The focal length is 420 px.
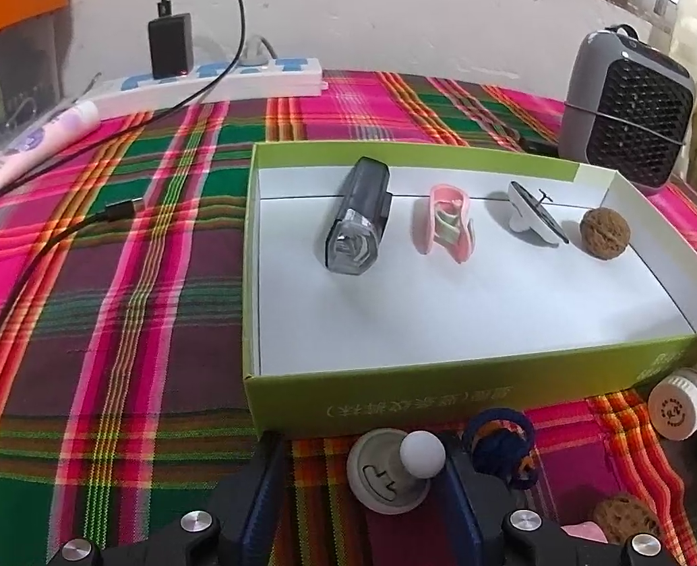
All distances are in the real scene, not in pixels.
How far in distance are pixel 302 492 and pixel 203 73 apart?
0.39 metres

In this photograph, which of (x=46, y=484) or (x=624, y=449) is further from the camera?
(x=624, y=449)

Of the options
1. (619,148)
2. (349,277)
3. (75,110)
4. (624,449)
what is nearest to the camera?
(624,449)

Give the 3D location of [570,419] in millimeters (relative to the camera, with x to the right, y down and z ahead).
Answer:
(86, 50, 137)

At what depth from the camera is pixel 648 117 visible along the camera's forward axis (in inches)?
9.83

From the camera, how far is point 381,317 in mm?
168

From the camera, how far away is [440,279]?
18.8 cm

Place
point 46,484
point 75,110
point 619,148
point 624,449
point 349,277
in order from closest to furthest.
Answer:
point 46,484 → point 624,449 → point 349,277 → point 619,148 → point 75,110

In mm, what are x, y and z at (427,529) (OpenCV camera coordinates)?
(23, 73, 107)

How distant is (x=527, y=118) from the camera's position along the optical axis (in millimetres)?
415

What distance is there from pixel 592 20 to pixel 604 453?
0.67 metres

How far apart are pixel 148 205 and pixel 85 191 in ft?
0.21

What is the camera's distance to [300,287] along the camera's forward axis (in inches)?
6.95

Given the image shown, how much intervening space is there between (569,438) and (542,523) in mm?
77

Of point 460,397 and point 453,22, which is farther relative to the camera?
point 453,22

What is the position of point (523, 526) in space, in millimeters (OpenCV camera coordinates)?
(35, 47, 66)

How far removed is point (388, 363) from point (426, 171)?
124 mm

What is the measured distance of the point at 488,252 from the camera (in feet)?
0.68

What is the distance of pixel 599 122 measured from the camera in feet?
0.86

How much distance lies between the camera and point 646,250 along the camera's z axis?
219 millimetres

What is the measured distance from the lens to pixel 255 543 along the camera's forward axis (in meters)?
0.07

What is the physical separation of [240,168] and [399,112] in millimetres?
180
